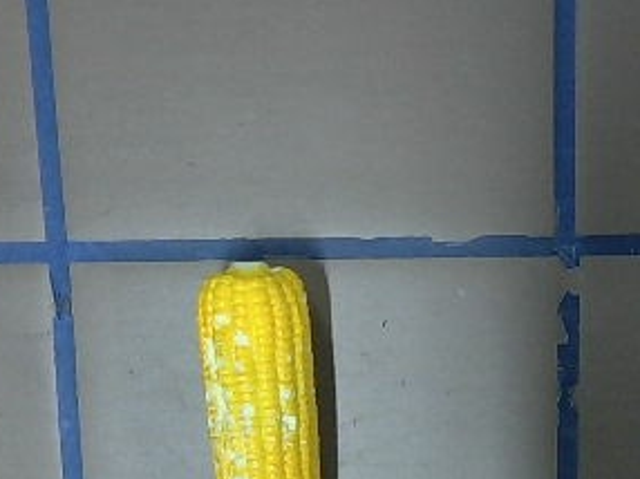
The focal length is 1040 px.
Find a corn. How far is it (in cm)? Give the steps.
Pixel: (256, 336)
Endpoints: (214, 462), (317, 454)
Size in pixels = √((317 - 214)² + (462 - 454)²) = 103 px
True size ≈ 4.5 cm
Depth = focal length · true size / size in pixels = 1040 · 4.5 / 103 = 45.4 cm
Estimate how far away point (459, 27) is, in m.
0.465
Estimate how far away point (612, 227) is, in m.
0.479
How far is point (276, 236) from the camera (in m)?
0.482
